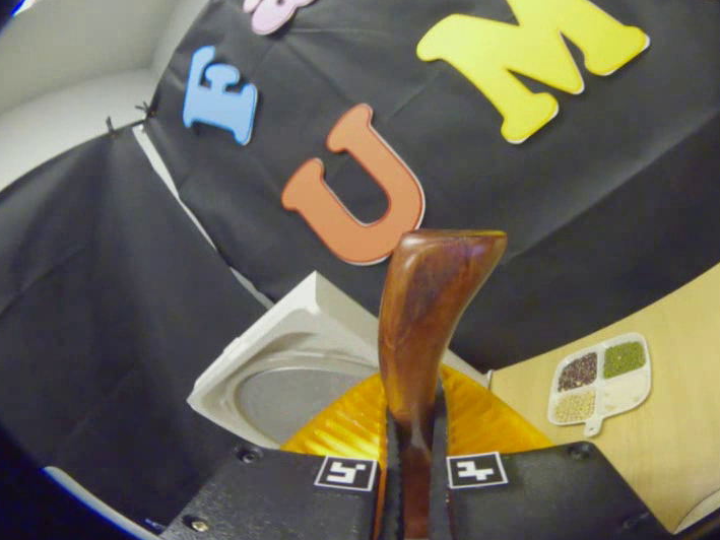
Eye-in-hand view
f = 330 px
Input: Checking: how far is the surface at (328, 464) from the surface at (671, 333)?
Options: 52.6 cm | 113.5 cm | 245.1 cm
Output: 52.6 cm
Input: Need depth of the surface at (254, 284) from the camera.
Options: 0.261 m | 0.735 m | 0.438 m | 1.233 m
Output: 0.735 m
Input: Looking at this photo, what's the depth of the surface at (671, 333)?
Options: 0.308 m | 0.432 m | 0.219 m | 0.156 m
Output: 0.308 m
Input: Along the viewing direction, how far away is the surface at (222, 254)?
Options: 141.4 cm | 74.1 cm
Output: 74.1 cm
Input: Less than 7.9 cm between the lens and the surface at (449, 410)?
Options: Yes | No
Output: No
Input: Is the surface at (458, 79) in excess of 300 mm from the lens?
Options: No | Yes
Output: Yes
